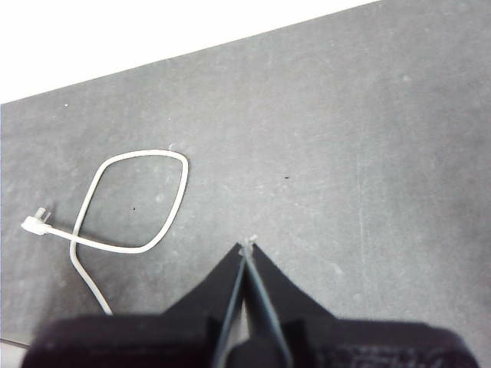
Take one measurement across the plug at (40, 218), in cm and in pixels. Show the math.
Physical span ≈ 3.7 cm
Edges: (31, 231), (46, 211)
Span in pixels = √((46 - 31)² + (231 - 211)²) = 25 px
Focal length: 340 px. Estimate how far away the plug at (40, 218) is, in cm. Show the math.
Depth = focal length × physical span / span in pixels = 340 × 3.7 / 25 = 50.3 cm
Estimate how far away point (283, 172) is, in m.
0.468
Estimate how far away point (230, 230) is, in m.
0.450
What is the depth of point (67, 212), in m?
0.526
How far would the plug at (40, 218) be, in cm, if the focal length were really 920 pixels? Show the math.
Depth = focal length × physical span / span in pixels = 920 × 3.7 / 25 = 136.2 cm
